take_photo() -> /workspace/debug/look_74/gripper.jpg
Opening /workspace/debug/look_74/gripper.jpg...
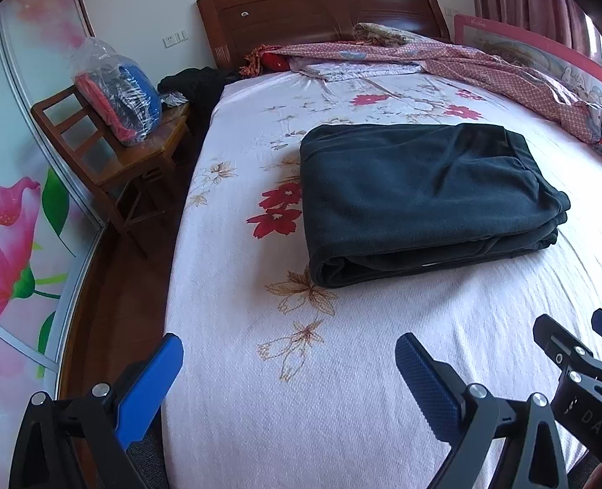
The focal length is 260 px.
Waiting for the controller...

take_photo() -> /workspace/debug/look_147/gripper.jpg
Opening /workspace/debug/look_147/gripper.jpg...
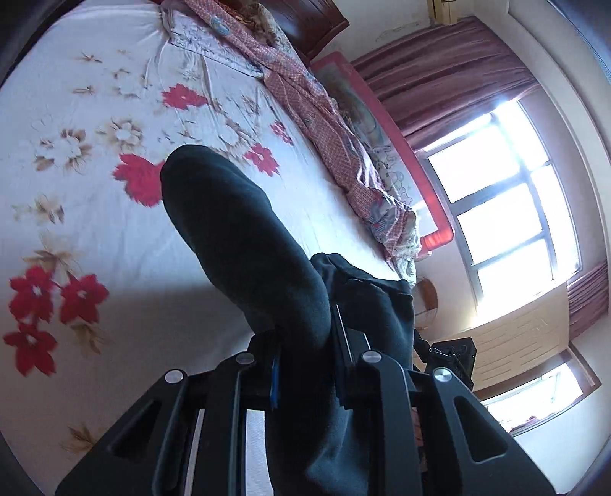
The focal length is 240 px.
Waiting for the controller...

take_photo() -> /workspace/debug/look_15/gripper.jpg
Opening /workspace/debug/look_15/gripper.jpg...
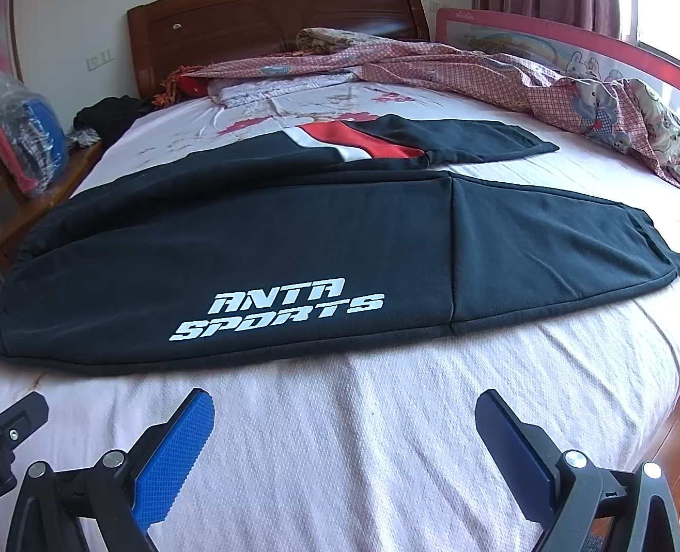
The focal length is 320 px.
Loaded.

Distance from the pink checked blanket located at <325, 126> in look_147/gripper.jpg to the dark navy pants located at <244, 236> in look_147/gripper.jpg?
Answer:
89.7cm
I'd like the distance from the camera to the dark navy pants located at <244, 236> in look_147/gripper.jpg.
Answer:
10.1cm
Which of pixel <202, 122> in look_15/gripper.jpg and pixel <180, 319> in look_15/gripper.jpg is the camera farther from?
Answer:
Pixel <202, 122> in look_15/gripper.jpg
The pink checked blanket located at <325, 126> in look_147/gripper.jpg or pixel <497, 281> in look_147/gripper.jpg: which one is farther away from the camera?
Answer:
Pixel <497, 281> in look_147/gripper.jpg
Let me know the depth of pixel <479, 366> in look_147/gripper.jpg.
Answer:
167.0cm
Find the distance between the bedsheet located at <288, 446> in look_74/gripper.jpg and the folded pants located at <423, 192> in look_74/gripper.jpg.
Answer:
23.2cm
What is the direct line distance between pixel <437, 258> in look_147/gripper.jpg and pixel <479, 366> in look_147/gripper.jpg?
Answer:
121.9cm
